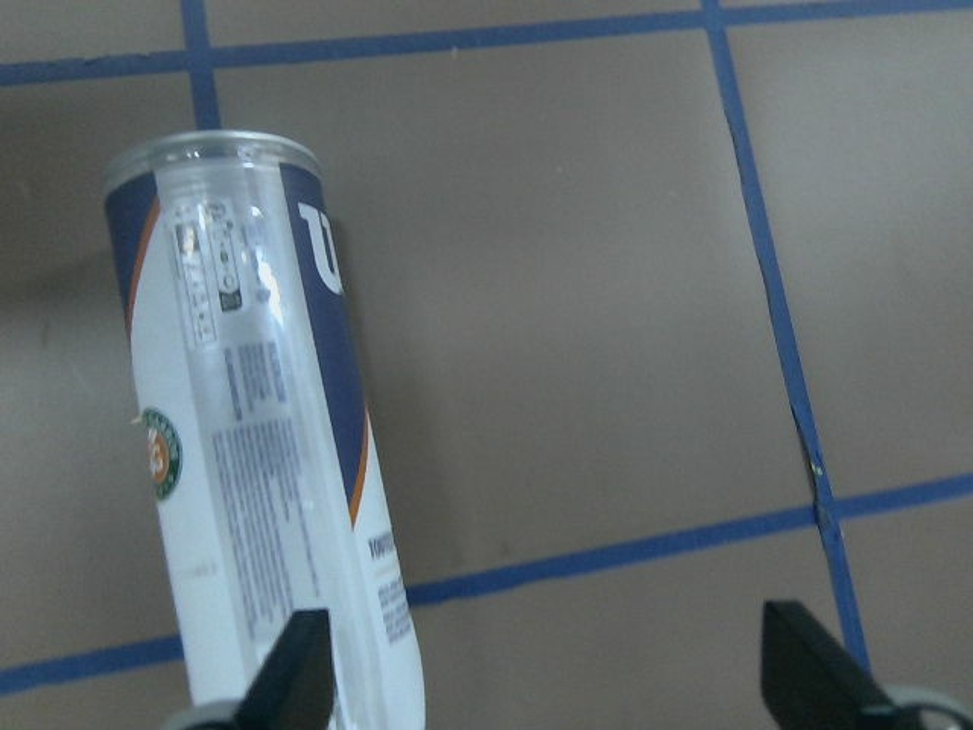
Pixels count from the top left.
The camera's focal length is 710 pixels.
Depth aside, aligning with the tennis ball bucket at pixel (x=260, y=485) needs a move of 8.1 cm left and 1.7 cm up.
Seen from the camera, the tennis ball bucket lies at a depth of 21.2 cm.
